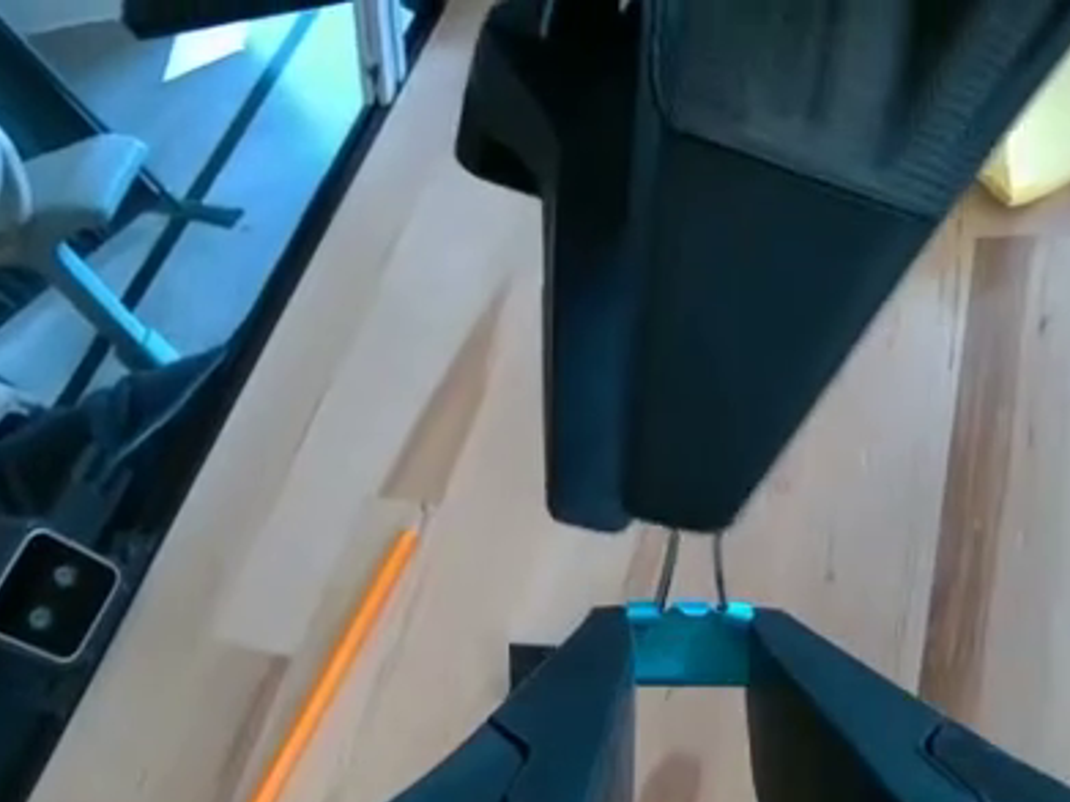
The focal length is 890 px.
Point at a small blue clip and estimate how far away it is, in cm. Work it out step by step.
Pixel: (690, 633)
Opposite edges: (690, 603), (690, 685)
Size in pixels = 685 − 603 = 82 px
True size ≈ 1.0 cm
Distance from the camera = focal length × true size / size in pixels = 890 × 1.0 / 82 = 10.9 cm
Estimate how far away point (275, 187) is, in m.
2.084
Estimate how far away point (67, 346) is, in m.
1.927
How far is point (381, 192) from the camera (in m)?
0.460
